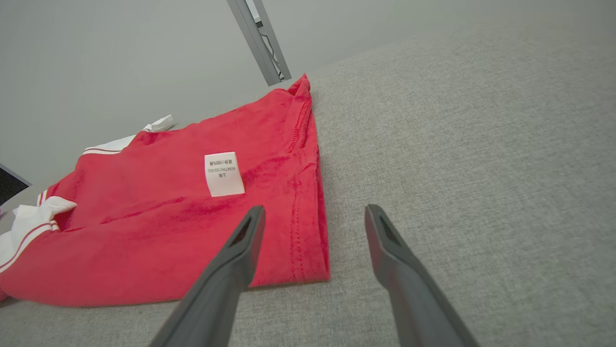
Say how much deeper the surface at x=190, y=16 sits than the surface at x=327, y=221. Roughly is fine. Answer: ~38 centimeters
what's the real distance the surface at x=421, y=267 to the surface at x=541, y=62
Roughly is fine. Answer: ~25 centimeters
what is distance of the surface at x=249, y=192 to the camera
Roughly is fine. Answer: ~18 centimeters
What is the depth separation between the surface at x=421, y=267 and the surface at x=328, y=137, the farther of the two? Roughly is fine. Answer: ~15 centimeters
